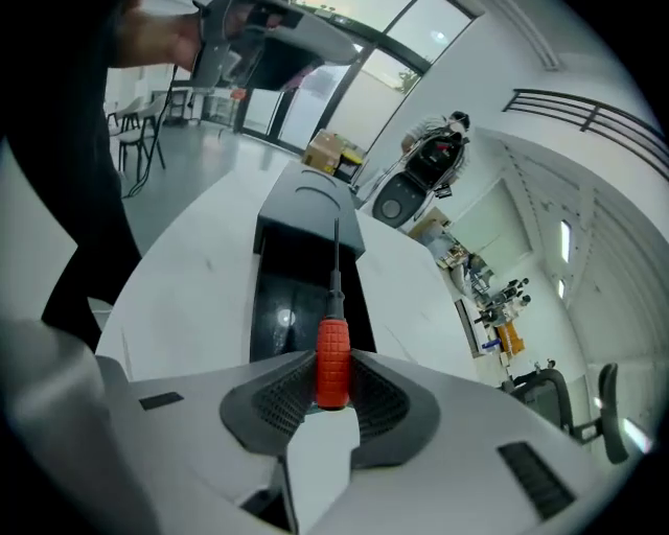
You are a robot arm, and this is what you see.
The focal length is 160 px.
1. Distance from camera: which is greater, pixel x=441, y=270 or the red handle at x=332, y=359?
pixel x=441, y=270
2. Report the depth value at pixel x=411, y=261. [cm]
around 49.5 centimeters
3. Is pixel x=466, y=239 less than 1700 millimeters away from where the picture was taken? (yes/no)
no
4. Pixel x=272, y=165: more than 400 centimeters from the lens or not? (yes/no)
no
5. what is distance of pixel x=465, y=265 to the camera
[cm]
around 384.7 centimeters
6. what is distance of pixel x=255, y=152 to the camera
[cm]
around 222.9 centimeters
